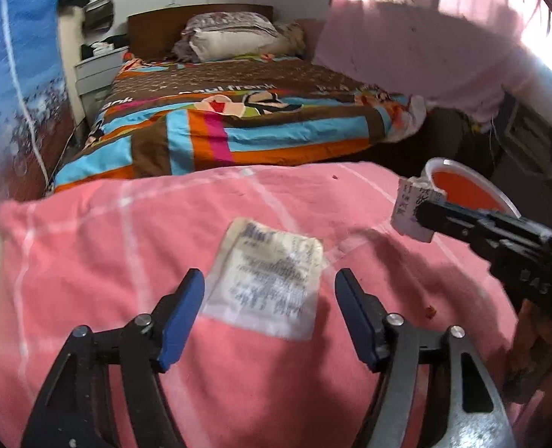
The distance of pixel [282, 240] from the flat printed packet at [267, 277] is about 1.0 in.
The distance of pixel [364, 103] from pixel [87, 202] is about 34.3 in.
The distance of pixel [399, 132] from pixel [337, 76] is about 29.2 in.
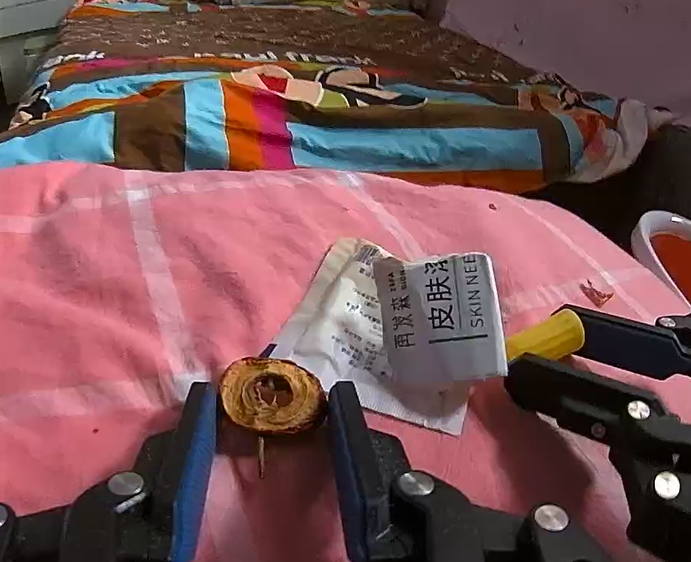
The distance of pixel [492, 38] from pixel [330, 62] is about 34.4 in.
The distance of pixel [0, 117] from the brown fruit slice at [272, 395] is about 77.7 in.
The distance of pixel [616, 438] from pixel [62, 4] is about 80.5 in.
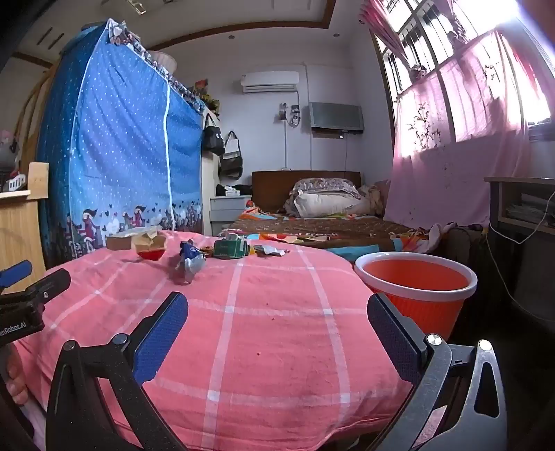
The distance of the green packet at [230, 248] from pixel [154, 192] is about 40.9 in.
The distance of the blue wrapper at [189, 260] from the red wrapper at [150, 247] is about 4.7 in.
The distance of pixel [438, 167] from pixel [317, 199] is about 49.0 in.
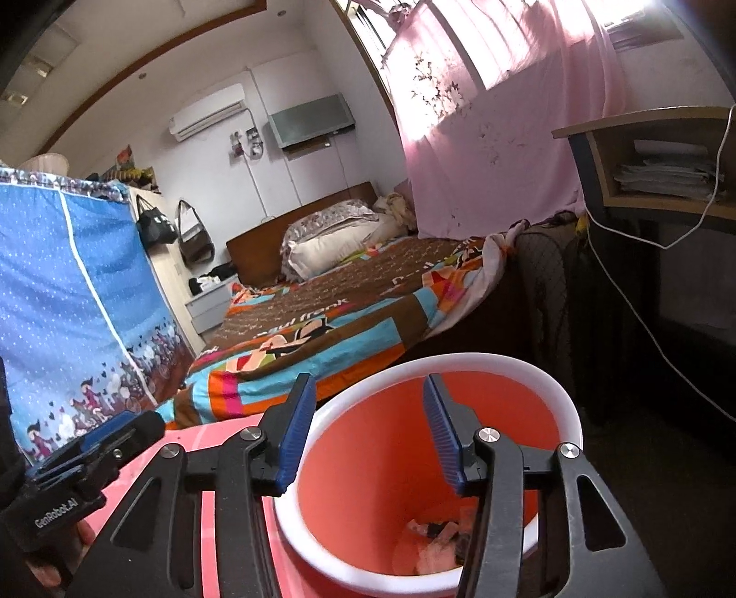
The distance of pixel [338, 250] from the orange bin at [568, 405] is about 72.7 in.
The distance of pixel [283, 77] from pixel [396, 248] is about 87.0 in.
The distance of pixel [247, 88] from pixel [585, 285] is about 120.3 in.
